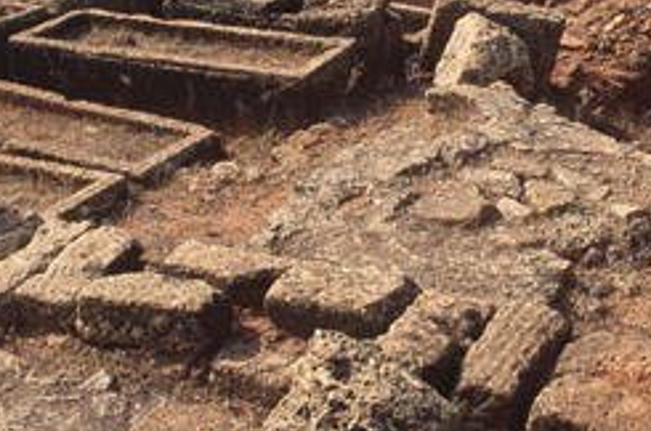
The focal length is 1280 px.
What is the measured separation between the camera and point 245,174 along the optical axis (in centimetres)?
654

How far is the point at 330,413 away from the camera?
3362 millimetres

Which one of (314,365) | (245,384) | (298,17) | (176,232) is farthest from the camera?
(298,17)

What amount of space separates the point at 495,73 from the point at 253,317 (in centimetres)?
288

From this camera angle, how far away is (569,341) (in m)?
4.63

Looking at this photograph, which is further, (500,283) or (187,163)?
(187,163)

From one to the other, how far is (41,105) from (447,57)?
7.58 feet

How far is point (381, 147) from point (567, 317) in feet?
6.67

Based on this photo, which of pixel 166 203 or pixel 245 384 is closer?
pixel 245 384

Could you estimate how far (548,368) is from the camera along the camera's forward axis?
4420mm

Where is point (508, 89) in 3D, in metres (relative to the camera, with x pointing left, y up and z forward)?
(-1.02, 0.70, 7.02)

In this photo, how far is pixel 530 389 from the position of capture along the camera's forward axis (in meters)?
4.28

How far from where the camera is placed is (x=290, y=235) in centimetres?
576

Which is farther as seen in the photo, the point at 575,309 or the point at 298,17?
the point at 298,17

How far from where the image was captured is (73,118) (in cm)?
714

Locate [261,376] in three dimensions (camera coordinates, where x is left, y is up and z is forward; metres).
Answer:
(0.21, -0.54, 4.49)

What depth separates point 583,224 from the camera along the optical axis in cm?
559

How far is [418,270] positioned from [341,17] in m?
2.82

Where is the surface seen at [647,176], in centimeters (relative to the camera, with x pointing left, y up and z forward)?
(-152, 17, 593)

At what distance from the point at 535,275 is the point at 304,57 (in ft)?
9.55

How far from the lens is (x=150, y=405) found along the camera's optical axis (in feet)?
15.0

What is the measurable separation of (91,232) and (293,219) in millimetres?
919

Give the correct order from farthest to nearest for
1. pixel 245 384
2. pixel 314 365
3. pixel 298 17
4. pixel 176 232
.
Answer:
pixel 298 17 → pixel 176 232 → pixel 245 384 → pixel 314 365
